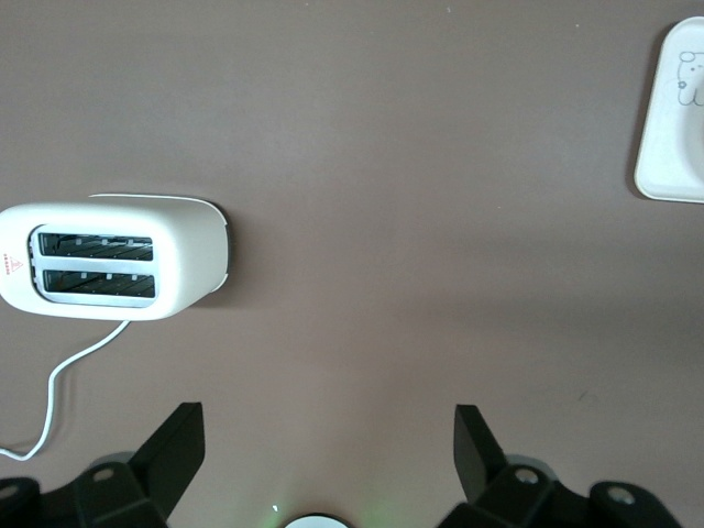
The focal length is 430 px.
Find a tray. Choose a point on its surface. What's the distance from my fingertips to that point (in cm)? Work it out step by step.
Where the fingertips would meet: pixel (328, 429), depth ≈ 16.4 cm
Tray: pixel (670, 133), depth ≈ 55.5 cm
Ahead = object depth − fingertip depth = 55.5 − 16.4 = 39.1 cm
Right of the fingertips ≈ 42.4 cm
Down from the fingertips ≈ -24.0 cm
Straight-line distance = √(ahead² + right² + down²) = √(39.1² + 42.4² + (-24.0)²) = 62.5 cm
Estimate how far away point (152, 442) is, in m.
0.123
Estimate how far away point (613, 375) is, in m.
0.630
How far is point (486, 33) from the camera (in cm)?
54.7
